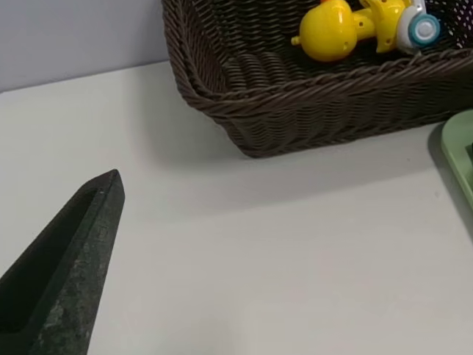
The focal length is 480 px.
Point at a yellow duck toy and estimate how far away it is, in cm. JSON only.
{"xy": [335, 26], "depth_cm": 43.2}
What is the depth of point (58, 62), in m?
0.489
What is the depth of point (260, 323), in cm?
32.8
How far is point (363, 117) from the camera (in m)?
0.380
